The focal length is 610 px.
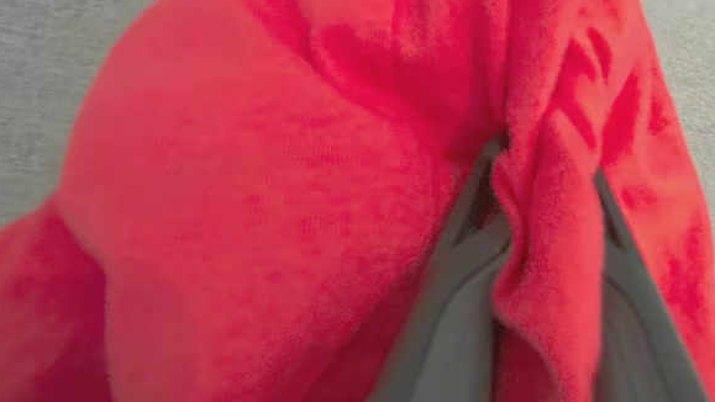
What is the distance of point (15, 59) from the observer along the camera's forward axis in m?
0.159

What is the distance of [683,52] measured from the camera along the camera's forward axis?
0.229 m

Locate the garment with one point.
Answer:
(322, 132)

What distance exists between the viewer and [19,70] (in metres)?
0.158

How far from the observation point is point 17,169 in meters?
0.154

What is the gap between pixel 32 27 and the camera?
0.529ft

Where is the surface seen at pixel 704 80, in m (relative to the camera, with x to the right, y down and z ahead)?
(0.145, -0.050, 0.227)

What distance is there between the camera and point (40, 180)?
0.508 ft

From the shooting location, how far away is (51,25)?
163mm

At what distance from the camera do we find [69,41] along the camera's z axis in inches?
6.42
